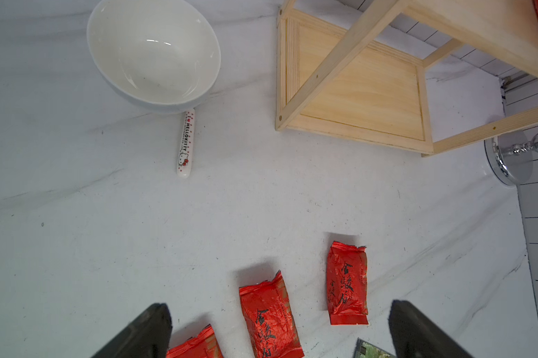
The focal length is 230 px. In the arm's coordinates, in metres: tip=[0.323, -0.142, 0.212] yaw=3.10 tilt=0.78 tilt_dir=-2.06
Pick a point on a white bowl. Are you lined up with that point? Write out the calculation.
White bowl: pixel (153, 46)
Spot straight below the gripper: (204, 261)
Offset right in the picture ≈ -0.075 m
Offset up in the picture ≈ 0.231 m
Picture right, in the arm's axes = (cos(yaw), sin(yaw)) = (cos(3.10), sin(3.10)) = (-0.999, 0.042)
Picture up, in the arm's axes = (-sin(yaw), cos(yaw)) = (-0.042, -0.999)
Move = offset right * picture right + offset up * picture up = -0.075 * (-0.999, 0.042) + 0.231 * (-0.042, -0.999) = (0.065, -0.234) m
Goal = tip + move = (0.323, -0.142) + (0.065, -0.234) = (0.388, -0.376) m
Distance to move = sqrt(0.065^2 + (-0.234)^2) = 0.243 m
Lined up (within 0.02 m)? 0.243 >= 0.02, so no
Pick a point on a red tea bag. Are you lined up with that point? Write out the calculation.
Red tea bag: pixel (265, 301)
Spot straight below the gripper: (204, 261)
Offset right in the picture ≈ 0.066 m
Offset up in the picture ≈ -0.040 m
Picture right, in the arm's axes = (cos(yaw), sin(yaw)) = (cos(3.10), sin(3.10)) = (-0.999, 0.042)
Picture up, in the arm's axes = (-sin(yaw), cos(yaw)) = (-0.042, -0.999)
Move = offset right * picture right + offset up * picture up = 0.066 * (-0.999, 0.042) + (-0.040) * (-0.042, -0.999) = (-0.064, 0.043) m
Goal = tip + move = (0.323, -0.142) + (-0.064, 0.043) = (0.259, -0.099) m
Distance to move = sqrt((-0.064)^2 + 0.043^2) = 0.077 m
Lined up (within 0.02 m)? 0.077 >= 0.02, so no
